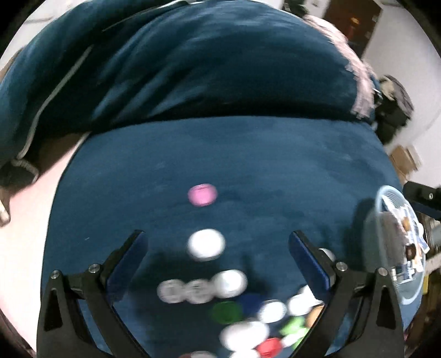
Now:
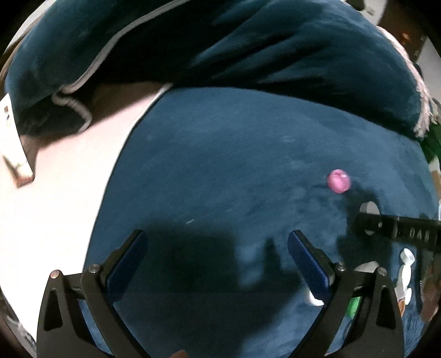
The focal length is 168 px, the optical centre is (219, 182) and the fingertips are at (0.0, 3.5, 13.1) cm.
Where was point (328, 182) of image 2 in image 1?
[189, 197]
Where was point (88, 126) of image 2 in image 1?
[36, 178]
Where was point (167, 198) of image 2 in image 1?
[75, 228]
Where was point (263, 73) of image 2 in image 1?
[149, 108]
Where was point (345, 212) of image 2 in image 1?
[205, 222]
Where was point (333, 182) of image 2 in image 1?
[194, 197]
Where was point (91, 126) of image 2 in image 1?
[38, 178]
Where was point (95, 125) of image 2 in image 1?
[41, 177]
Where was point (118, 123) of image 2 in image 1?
[53, 174]
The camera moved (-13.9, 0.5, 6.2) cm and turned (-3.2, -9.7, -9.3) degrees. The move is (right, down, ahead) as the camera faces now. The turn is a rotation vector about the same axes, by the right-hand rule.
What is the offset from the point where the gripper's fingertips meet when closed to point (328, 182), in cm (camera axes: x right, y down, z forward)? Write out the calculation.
Same point in image 1: (189, 197)
Lens distortion: too large to triangulate
Depth by eye ≈ 18.1 cm
Right of the camera ≈ 13.9 cm
Down from the camera ≈ 0.0 cm
Offset = (right, down, depth) − fingertips = (13.9, 0.0, 18.1) − (0.0, 3.5, 13.1) = (13.9, -3.5, 5.0) cm
Is that point where the fingertips would close? no
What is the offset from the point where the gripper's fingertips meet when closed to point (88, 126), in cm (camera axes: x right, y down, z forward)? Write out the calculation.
Same point in image 1: (36, 178)
Lens distortion: too large to triangulate
Depth by eye ≈ 18.6 cm
Right of the camera ≈ -19.9 cm
Down from the camera ≈ -8.5 cm
Offset = (right, down, depth) − fingertips = (-19.9, -8.5, 18.6) − (0.0, 3.5, 13.1) = (-19.9, -12.0, 5.5) cm
Is that point where the fingertips would close? no
